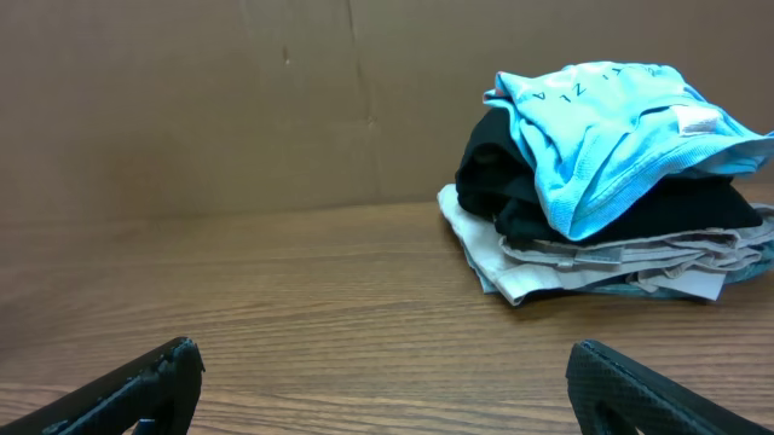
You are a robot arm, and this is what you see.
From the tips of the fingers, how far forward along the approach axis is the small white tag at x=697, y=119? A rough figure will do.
~22cm
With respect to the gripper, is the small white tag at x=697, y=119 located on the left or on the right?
right
